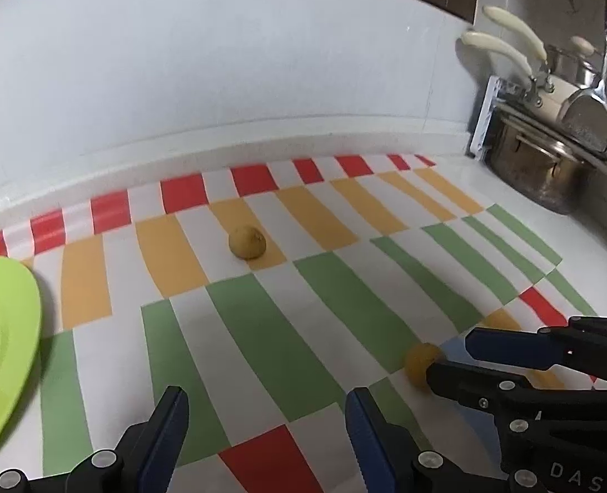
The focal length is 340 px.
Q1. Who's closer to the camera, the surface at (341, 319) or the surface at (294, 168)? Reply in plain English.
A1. Closer: the surface at (341, 319)

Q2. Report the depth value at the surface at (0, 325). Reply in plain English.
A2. 16.5 cm or so.

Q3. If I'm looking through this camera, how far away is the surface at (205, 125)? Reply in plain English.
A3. 32.4 cm.

